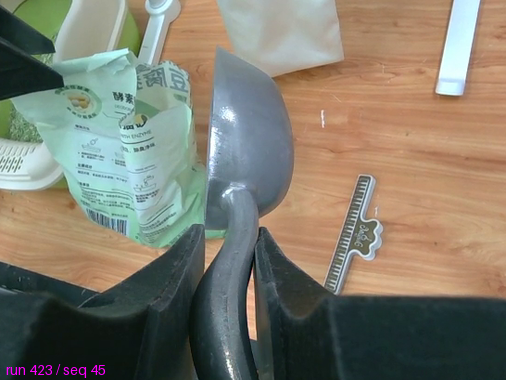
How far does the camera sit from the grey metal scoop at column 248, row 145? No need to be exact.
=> 6 inches
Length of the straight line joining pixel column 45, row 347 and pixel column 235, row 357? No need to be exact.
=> 2 inches
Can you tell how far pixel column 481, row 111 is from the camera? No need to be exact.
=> 17 inches
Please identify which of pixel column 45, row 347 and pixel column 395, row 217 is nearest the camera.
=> pixel column 45, row 347
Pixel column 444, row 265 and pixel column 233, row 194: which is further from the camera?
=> pixel column 444, row 265
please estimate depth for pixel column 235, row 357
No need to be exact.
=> 3 inches
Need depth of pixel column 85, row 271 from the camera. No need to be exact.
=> 21 inches
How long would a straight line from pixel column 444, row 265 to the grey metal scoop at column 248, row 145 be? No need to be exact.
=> 13 inches
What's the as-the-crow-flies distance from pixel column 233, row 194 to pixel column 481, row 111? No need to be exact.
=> 16 inches
